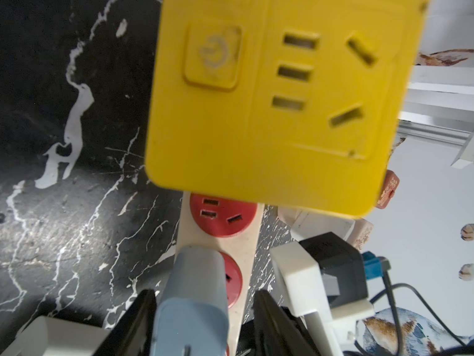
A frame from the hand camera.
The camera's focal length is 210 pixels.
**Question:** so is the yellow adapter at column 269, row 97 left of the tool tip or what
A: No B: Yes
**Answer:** A

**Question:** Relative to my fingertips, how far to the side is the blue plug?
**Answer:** 0.6 cm to the left.

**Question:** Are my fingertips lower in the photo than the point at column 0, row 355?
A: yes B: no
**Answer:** B

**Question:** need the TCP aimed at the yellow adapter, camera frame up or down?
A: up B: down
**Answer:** A

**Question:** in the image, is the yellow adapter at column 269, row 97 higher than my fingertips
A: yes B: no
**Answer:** A

